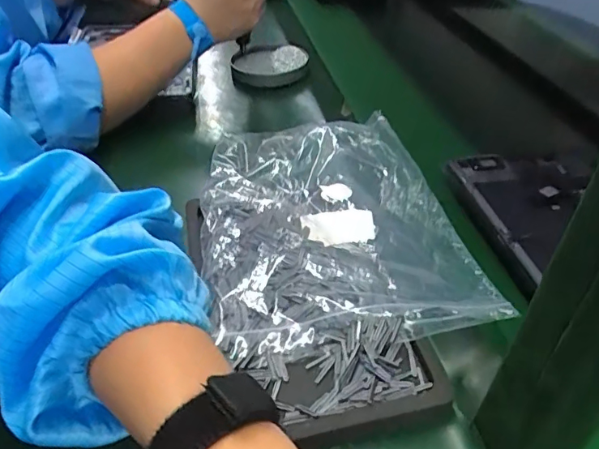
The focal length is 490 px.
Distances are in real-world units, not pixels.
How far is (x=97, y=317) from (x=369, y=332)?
0.188 metres

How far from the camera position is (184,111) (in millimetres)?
639

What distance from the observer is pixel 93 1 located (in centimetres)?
85.6

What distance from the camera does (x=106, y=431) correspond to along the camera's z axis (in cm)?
24.7

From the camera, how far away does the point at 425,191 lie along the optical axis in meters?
0.465

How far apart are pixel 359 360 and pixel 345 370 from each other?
1.2 cm

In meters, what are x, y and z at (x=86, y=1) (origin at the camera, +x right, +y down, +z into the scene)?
(-0.361, -0.379, 0.856)

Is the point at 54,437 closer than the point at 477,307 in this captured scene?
Yes

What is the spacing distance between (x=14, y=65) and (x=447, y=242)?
43.7cm

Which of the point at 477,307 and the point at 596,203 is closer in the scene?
the point at 596,203

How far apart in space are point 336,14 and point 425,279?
70.8cm

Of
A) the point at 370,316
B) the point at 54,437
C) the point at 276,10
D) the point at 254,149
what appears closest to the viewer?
the point at 54,437

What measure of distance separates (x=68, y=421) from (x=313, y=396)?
142 mm

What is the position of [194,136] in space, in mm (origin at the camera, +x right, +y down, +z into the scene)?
(-135, -113, 644)

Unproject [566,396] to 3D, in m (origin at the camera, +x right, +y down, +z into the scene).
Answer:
(0.123, 0.079, 0.221)

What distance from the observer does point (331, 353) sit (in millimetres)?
337

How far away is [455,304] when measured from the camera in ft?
1.167

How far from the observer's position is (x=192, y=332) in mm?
233

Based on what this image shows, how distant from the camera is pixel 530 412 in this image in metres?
0.241

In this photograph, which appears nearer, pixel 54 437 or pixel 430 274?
pixel 54 437

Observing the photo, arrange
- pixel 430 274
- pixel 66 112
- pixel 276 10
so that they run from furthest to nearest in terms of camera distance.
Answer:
pixel 276 10
pixel 66 112
pixel 430 274

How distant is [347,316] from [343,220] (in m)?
0.114

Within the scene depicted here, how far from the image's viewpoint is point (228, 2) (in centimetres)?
56.5
